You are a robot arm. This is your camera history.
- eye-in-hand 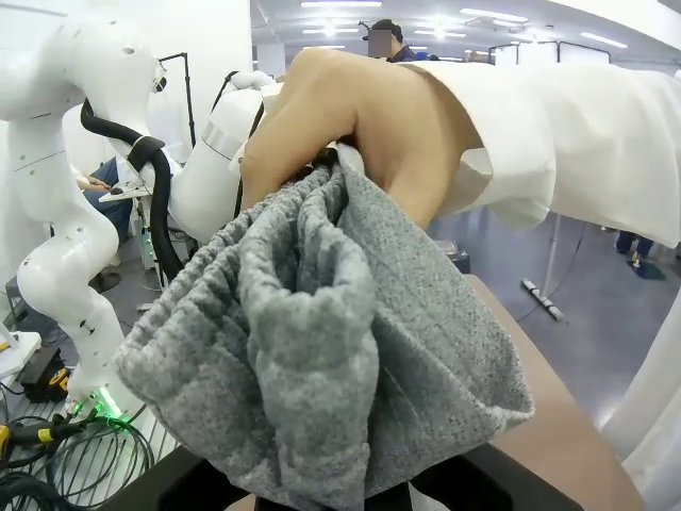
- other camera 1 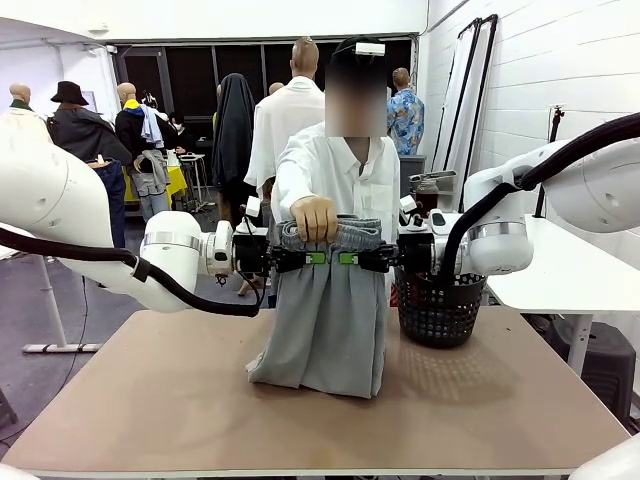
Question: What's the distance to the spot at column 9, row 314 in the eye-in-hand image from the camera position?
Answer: approx. 2.15 m

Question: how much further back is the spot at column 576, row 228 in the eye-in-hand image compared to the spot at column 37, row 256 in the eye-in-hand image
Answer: approx. 2.87 m

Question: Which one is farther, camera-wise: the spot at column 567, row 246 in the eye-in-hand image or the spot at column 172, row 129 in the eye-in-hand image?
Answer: the spot at column 567, row 246 in the eye-in-hand image

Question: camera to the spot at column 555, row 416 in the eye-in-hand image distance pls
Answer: approx. 0.47 m

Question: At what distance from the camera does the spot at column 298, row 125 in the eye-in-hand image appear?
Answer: approx. 0.14 m

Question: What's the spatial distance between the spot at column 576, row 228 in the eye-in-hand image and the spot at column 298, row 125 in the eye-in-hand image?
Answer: approx. 4.00 m

